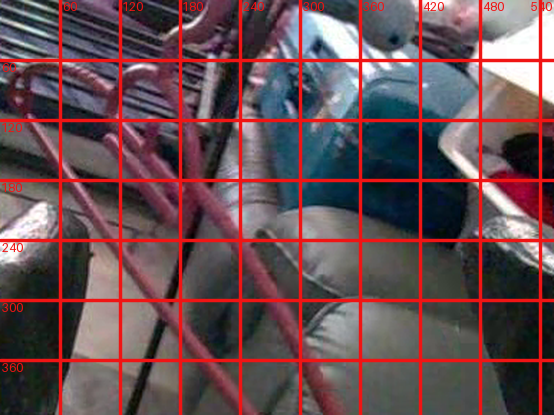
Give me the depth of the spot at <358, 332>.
512mm
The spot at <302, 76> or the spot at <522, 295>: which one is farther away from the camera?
The spot at <302, 76>
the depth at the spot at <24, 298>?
71mm
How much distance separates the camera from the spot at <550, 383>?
81mm
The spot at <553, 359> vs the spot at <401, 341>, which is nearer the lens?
The spot at <553, 359>
